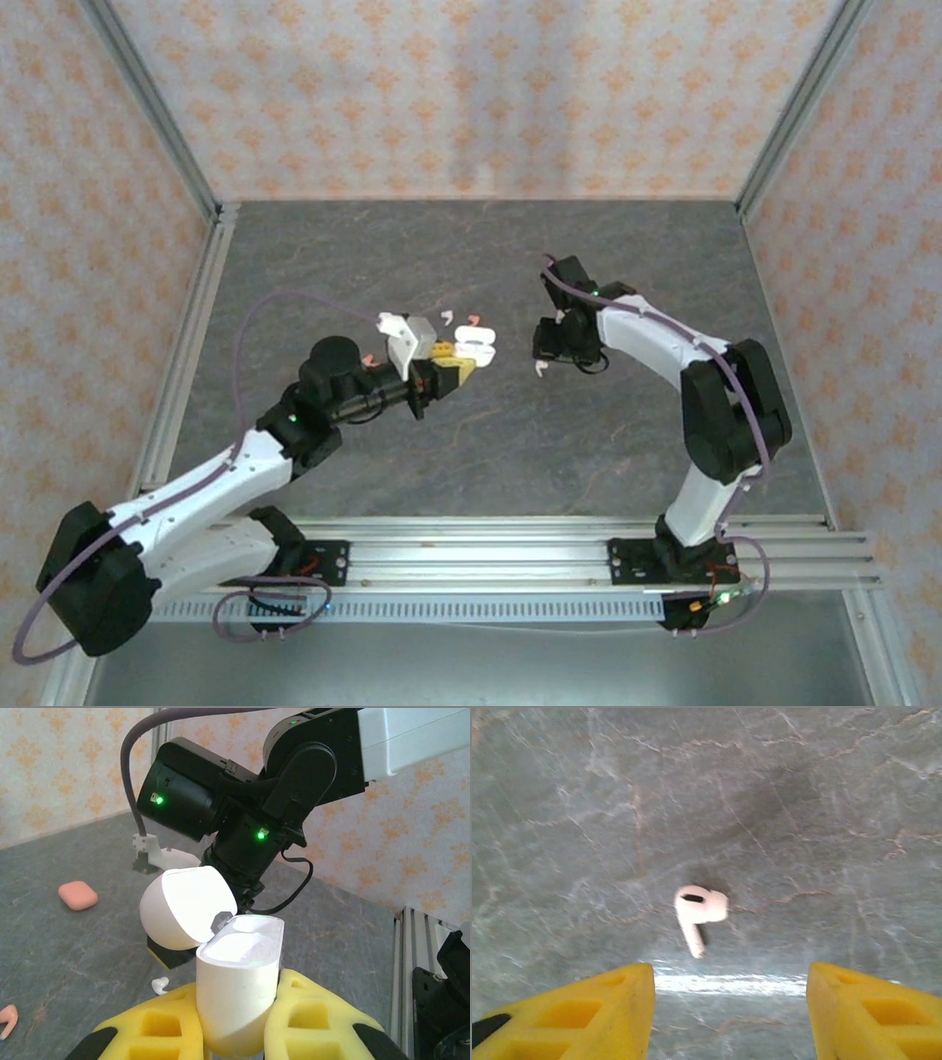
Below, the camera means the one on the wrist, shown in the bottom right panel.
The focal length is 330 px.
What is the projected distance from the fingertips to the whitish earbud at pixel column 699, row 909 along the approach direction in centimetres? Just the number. 4.1
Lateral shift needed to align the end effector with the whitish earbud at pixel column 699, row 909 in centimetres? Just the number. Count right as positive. -1.2
